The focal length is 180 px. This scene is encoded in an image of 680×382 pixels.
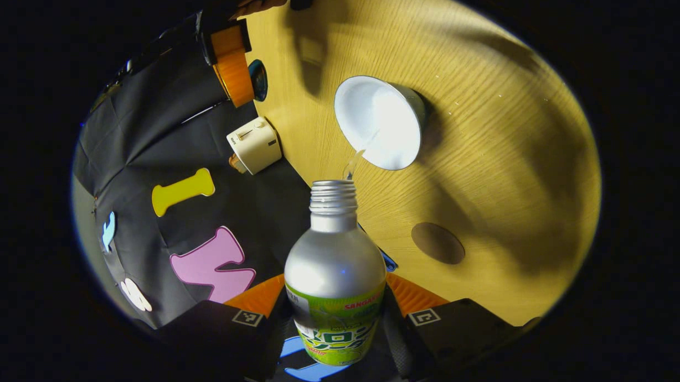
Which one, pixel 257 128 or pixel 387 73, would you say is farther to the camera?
pixel 257 128

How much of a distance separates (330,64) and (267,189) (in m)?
0.556

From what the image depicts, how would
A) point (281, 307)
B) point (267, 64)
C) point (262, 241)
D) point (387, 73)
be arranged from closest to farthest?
point (281, 307)
point (387, 73)
point (267, 64)
point (262, 241)

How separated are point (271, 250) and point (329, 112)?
0.479 m

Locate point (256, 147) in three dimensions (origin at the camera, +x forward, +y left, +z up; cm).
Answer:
(55.3, 29.0, 17.3)

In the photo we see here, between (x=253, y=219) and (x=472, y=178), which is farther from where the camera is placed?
(x=253, y=219)

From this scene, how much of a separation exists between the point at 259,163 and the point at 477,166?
2.206ft

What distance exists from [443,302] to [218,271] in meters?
0.589

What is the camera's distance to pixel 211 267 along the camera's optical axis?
0.399 m

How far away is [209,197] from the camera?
53.2 centimetres

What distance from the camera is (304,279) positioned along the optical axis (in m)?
0.078

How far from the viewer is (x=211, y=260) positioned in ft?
1.356

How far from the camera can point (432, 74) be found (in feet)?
0.290

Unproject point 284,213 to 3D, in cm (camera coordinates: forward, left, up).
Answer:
(59.4, 19.5, -8.8)

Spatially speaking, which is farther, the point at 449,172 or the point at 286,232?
the point at 286,232

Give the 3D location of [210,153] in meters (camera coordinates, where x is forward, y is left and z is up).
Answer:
(0.625, 0.580, 0.195)

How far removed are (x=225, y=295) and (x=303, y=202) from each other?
0.470m

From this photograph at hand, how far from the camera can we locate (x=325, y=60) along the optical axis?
0.555 ft

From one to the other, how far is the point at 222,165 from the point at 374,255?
760mm

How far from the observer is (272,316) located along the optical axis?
0.210 feet

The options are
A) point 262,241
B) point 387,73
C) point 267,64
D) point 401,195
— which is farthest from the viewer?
point 262,241

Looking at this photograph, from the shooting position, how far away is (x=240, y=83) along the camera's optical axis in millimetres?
121

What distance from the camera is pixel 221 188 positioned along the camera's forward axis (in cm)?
56.9
